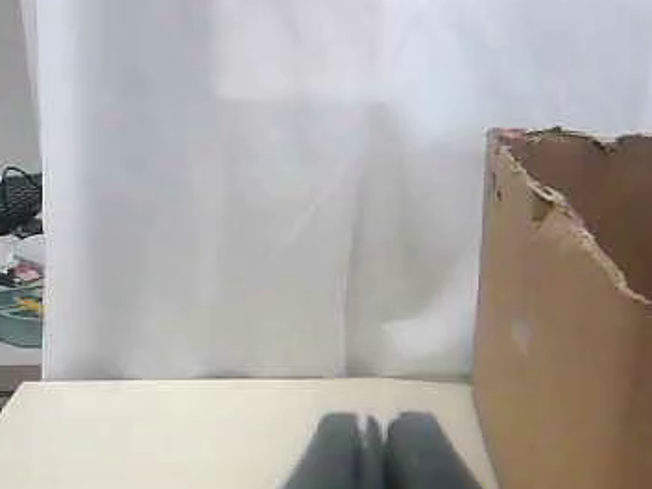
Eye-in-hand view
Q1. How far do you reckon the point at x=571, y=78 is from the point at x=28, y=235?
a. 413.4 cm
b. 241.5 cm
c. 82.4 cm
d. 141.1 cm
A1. c.

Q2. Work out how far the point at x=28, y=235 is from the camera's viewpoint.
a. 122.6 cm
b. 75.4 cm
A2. a.

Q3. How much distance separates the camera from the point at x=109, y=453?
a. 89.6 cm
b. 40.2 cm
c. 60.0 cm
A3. c.

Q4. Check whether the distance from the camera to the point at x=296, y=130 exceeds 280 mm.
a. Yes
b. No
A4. a.

